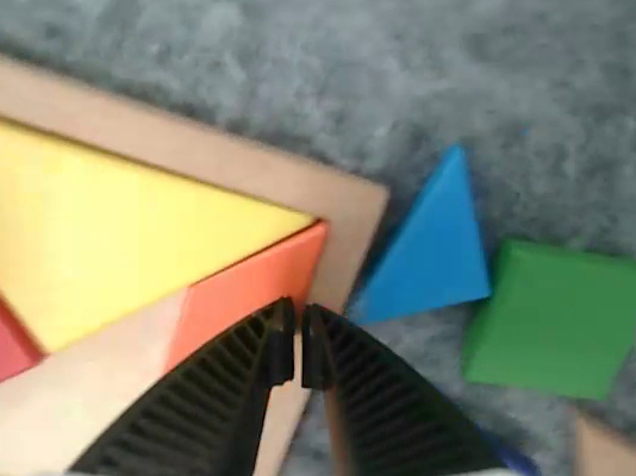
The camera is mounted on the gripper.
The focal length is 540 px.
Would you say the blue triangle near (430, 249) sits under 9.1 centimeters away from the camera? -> no
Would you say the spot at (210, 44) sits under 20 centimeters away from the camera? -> yes
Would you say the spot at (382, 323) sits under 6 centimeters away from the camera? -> no
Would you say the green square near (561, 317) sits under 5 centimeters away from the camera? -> no
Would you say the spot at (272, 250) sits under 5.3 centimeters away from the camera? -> no
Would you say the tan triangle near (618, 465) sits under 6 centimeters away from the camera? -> no
